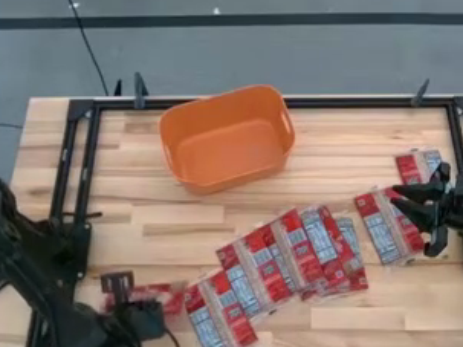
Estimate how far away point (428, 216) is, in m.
0.830
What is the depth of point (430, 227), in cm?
83.6
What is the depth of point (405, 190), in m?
0.876
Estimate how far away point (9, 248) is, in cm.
62.9
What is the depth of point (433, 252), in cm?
81.3
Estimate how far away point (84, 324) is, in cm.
65.4
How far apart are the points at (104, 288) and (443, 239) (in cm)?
57.4
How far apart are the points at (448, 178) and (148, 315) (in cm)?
57.5
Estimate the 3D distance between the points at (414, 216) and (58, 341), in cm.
59.4
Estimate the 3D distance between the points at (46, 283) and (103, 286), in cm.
19.7
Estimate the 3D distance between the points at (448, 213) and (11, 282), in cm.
67.4
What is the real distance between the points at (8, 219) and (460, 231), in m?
0.723
